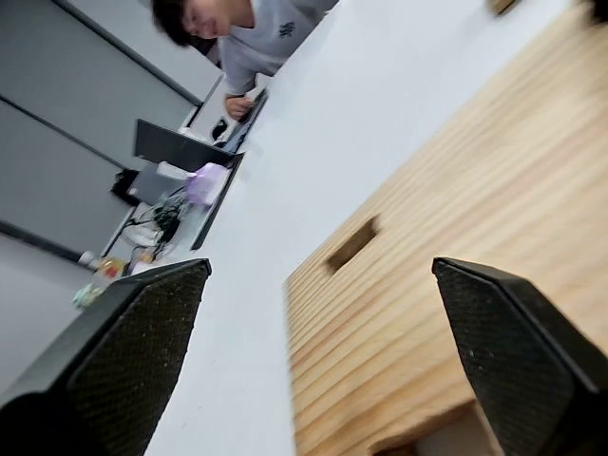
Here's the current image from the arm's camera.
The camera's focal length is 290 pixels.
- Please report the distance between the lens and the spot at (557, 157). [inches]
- 4.3 in
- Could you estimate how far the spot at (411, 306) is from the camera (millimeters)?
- 124 mm
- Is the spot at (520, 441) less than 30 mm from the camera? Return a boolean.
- false
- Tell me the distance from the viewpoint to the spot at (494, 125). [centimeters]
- 14.0 cm
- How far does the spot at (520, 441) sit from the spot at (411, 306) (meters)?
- 0.065 m
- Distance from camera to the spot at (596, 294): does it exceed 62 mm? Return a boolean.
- true
